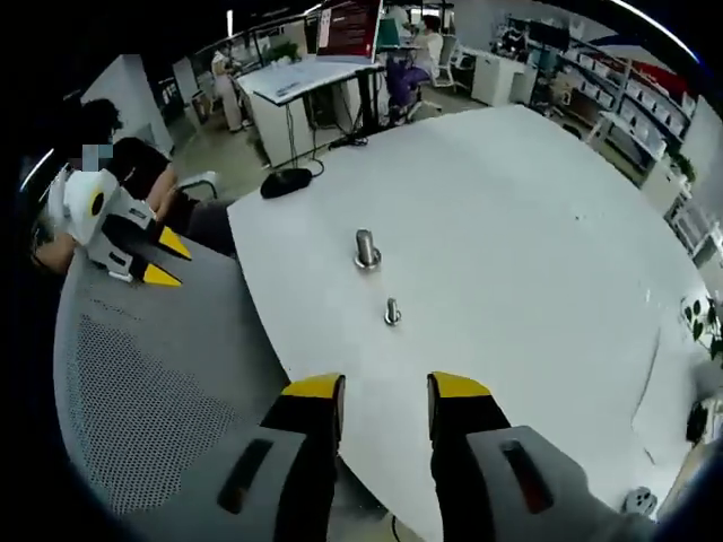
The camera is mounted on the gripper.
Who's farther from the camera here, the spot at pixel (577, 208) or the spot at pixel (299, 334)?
The spot at pixel (577, 208).
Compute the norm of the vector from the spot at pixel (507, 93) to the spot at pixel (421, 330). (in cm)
400.6 centimetres.
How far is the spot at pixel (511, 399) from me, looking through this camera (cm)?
22.6 centimetres.
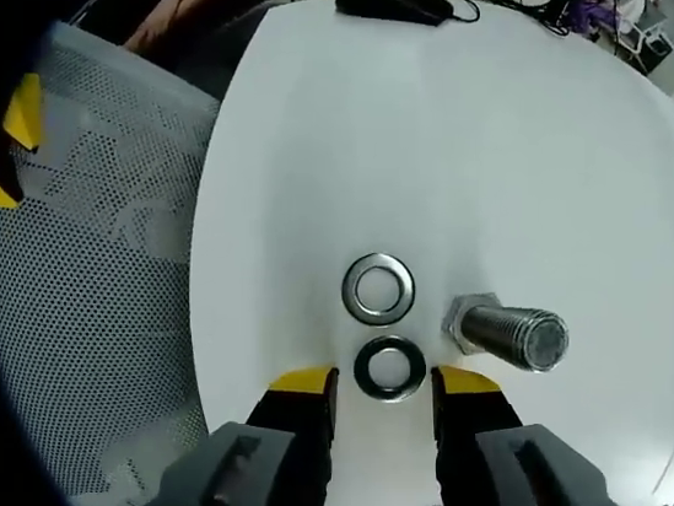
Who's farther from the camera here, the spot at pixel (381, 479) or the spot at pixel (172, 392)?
The spot at pixel (172, 392).
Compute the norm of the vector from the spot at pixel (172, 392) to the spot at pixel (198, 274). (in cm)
9.8 centimetres.
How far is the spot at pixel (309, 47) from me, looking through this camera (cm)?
17.0 centimetres.
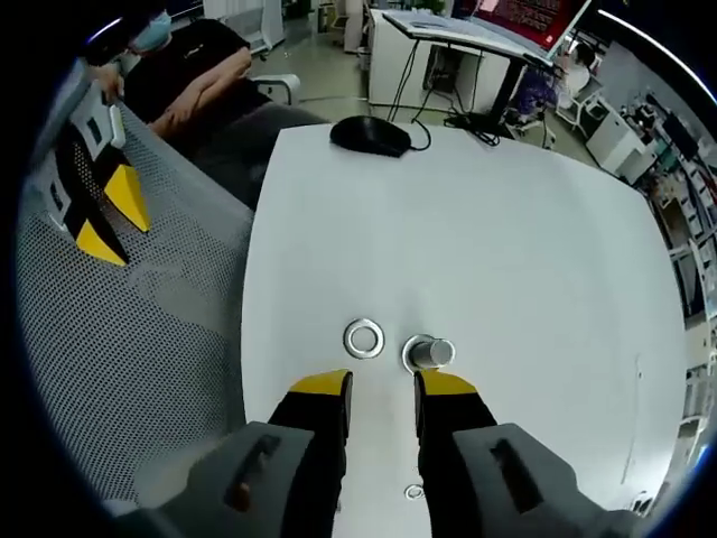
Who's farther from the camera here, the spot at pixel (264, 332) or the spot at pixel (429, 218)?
The spot at pixel (429, 218).
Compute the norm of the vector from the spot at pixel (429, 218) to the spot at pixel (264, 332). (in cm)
21.0 centimetres.
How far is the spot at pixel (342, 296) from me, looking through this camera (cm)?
21.8 centimetres.
